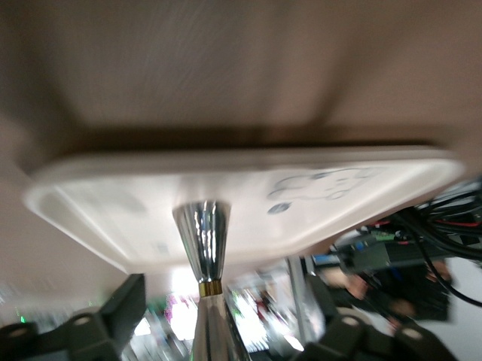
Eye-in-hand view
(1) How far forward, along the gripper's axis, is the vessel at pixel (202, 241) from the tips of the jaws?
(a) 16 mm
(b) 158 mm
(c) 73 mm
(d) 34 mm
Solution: d
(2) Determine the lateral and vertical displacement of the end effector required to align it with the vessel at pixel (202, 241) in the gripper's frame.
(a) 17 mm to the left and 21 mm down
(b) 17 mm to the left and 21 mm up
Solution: b
